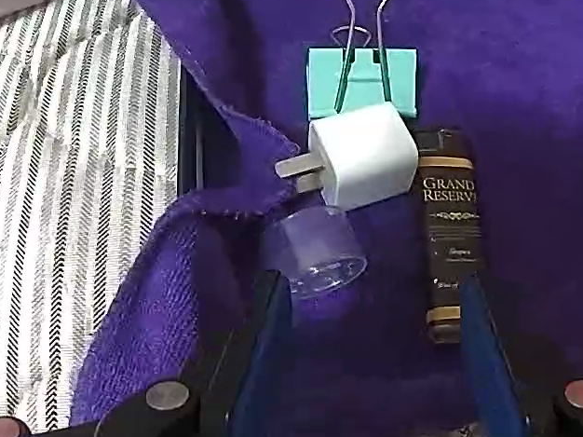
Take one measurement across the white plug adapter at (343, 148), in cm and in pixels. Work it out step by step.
Real size: about 3.2 cm
Endpoints: (334, 115), (360, 208)
Apparent size = sqrt((360 - 334)^2 + (208 - 115)^2) = 97 px
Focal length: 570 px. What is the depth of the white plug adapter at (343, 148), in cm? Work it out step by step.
Distance from the camera = focal length * real size / apparent size = 570 * 3.2 / 97 = 18.8 cm
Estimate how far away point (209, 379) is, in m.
0.082
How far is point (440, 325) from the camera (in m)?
0.165
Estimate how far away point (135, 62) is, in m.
0.231
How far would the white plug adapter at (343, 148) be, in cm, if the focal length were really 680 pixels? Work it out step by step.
Distance from the camera = focal length * real size / apparent size = 680 * 3.2 / 97 = 22.4 cm
